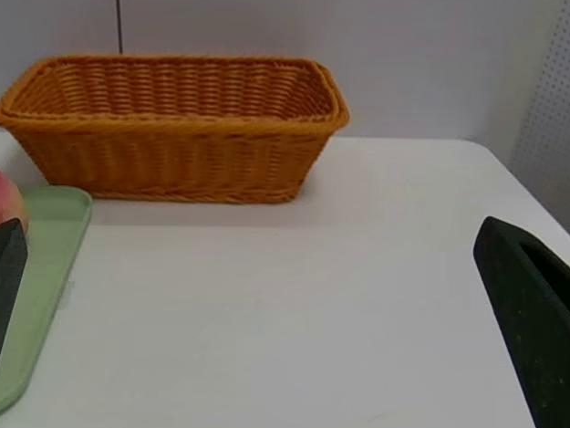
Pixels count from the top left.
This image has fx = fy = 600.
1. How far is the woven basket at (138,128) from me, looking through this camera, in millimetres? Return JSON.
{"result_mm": 458}
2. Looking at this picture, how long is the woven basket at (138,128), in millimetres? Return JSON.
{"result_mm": 257}
